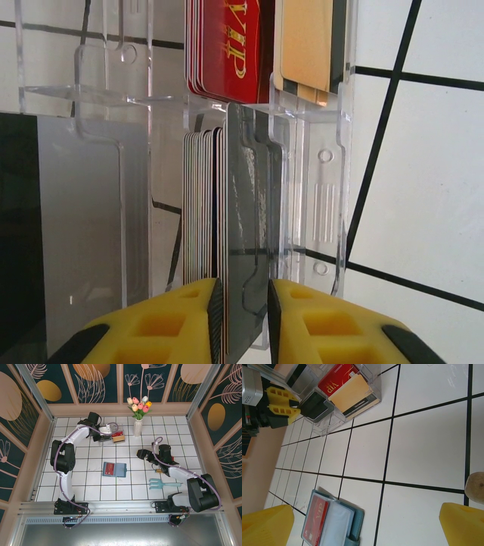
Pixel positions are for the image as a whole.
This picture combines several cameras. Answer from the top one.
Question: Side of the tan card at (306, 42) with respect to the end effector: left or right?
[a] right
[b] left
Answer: a

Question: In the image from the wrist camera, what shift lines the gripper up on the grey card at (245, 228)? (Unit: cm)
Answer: right 0.0 cm, up 1.3 cm

